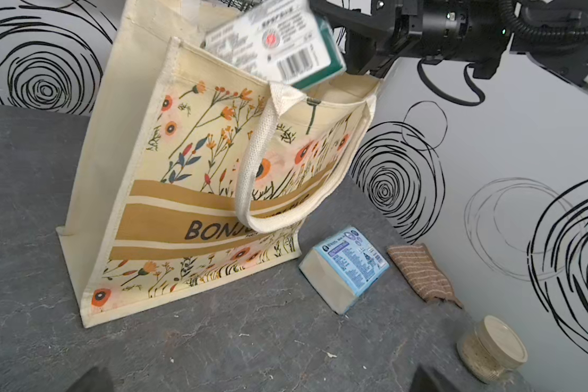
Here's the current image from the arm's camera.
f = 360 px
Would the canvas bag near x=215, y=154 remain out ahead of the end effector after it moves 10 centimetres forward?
Yes

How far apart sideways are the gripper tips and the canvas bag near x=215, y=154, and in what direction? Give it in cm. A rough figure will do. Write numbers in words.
Left four centimetres

